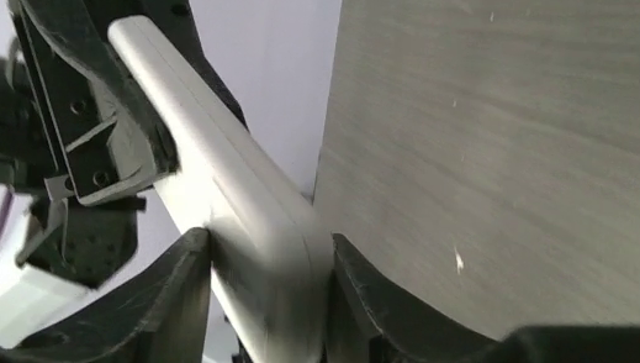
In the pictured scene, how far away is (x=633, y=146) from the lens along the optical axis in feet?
0.971

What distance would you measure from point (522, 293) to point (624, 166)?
11.3cm

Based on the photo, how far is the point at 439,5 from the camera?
46.1 cm

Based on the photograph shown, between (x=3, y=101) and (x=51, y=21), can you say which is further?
(x=3, y=101)

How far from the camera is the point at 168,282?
9.7cm

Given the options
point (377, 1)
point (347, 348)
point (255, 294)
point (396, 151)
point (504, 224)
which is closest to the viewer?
point (347, 348)

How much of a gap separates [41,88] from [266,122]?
0.552 m

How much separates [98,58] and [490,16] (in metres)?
0.313

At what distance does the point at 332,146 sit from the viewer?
0.678m

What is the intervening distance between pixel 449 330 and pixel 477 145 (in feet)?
1.162

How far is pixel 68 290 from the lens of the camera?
0.337m

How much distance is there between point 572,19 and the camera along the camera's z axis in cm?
33.2

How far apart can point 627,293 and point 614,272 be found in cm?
1.2

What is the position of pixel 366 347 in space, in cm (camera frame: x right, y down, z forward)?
(0.6, 2.4, 7.7)

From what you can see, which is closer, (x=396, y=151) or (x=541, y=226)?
(x=541, y=226)

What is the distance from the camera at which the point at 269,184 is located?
0.120 meters

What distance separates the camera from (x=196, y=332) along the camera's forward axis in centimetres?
11.7

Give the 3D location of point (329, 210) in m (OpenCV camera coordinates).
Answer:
(0.011, 0.037, 0.689)

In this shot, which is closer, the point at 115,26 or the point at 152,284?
the point at 152,284

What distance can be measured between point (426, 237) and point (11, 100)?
0.345 metres

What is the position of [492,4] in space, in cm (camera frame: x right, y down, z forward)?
(12.6, -13.0, 40.0)

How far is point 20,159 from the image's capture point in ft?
0.924

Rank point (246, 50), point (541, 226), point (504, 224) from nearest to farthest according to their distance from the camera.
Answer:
point (541, 226) → point (504, 224) → point (246, 50)
